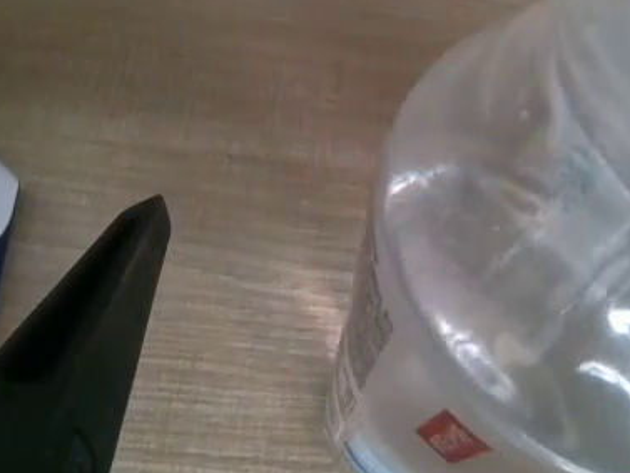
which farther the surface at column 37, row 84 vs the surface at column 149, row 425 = The surface at column 37, row 84.
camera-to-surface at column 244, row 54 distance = 25.7 centimetres.
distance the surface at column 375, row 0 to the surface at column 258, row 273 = 16.3 centimetres.
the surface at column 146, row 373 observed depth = 19.5 centimetres.
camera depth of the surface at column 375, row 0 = 28.2 centimetres.
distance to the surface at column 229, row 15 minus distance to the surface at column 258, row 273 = 5.3 centimetres.
